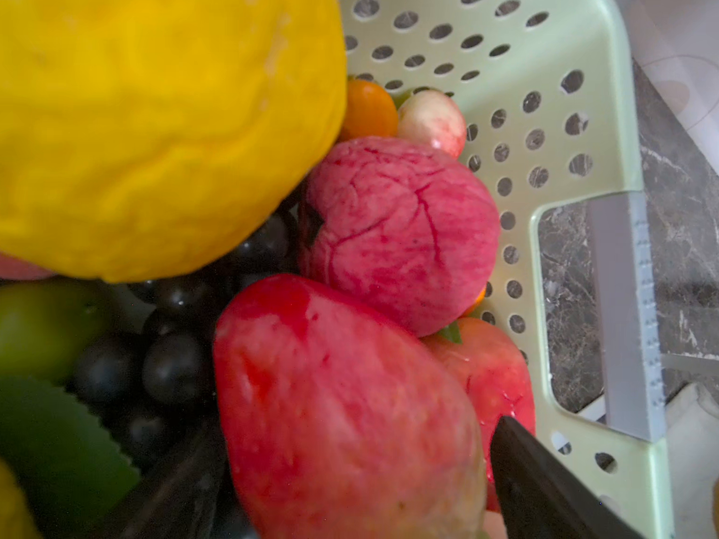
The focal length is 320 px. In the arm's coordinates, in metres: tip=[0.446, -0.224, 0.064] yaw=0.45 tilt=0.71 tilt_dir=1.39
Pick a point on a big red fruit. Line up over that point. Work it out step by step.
Big red fruit: at (339, 404)
Where the gripper would land: (352, 440)
Offset right in the image: about -0.018 m
Offset up in the image: about 0.022 m
Image right, in the arm's axes = (cos(yaw), sin(yaw)) = (cos(0.45), sin(0.45)) = (0.900, 0.435)
Image up, in the arm's axes = (-sin(yaw), cos(yaw)) = (-0.435, 0.900)
Move = offset right * image right + offset up * image up = -0.018 * (0.900, 0.435) + 0.022 * (-0.435, 0.900) = (-0.026, 0.012) m
Target = tip + move = (0.446, -0.224) + (-0.026, 0.012) = (0.420, -0.212) m
Length of the move = sqrt((-0.026)^2 + 0.012^2) = 0.029 m
Lined up already (within 0.02 m)? 0.029 >= 0.02, so no
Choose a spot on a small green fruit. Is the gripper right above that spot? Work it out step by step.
Small green fruit: at (25, 327)
Where the gripper would land: (352, 440)
Offset right in the image: about -0.081 m
Offset up in the image: about 0.034 m
Image right, in the arm's axes = (cos(yaw), sin(yaw)) = (cos(0.45), sin(0.45)) = (0.900, 0.435)
Image up, in the arm's axes = (-sin(yaw), cos(yaw)) = (-0.435, 0.900)
Move = offset right * image right + offset up * image up = -0.081 * (0.900, 0.435) + 0.034 * (-0.435, 0.900) = (-0.088, -0.005) m
Target = tip + move = (0.446, -0.224) + (-0.088, -0.005) = (0.358, -0.229) m
Length of the move = sqrt((-0.088)^2 + (-0.005)^2) = 0.088 m
Lined up (within 0.02 m)? 0.088 >= 0.02, so no
